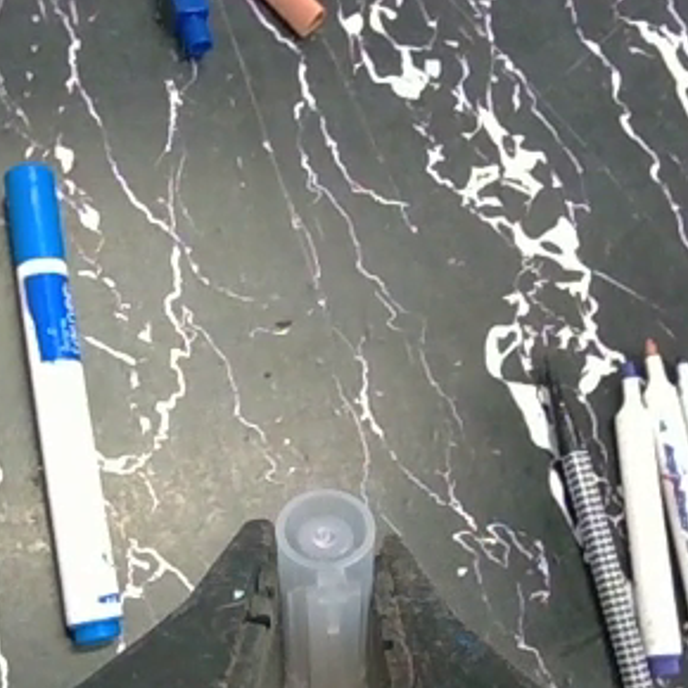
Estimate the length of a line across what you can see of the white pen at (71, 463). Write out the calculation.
True size ≈ 14.3 cm
Endpoints: (29, 165), (98, 645)
Apparent size = √((98 − 29)² + (645 − 165)²) = 485 px
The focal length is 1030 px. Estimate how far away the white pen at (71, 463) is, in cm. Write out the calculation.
Depth = focal length × true size ÷ apparent size = 1030 × 14.3 ÷ 485 = 30.4 cm
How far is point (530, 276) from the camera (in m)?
0.380
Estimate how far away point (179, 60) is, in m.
0.353
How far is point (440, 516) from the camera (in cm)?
34.2
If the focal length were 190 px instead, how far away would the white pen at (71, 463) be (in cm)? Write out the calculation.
Depth = focal length × true size ÷ apparent size = 190 × 14.3 ÷ 485 = 5.6 cm
